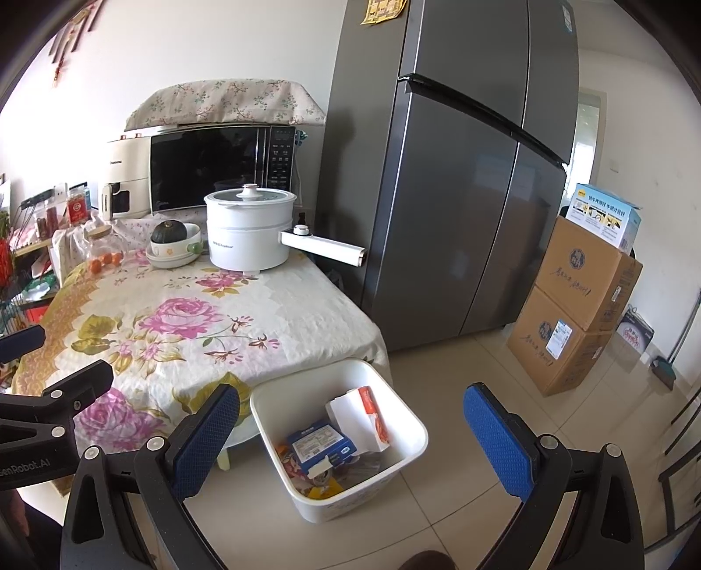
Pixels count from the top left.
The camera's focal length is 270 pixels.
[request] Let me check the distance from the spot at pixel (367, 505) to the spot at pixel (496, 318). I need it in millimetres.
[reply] 895 mm
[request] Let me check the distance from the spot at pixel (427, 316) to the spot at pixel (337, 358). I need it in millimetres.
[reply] 471 mm
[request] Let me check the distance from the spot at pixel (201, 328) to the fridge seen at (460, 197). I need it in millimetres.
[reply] 674 mm
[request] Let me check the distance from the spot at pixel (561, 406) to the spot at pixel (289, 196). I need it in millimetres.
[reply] 1165 mm
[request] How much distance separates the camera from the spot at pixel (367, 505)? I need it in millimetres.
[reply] 473 mm
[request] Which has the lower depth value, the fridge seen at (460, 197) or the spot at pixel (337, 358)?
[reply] the spot at pixel (337, 358)
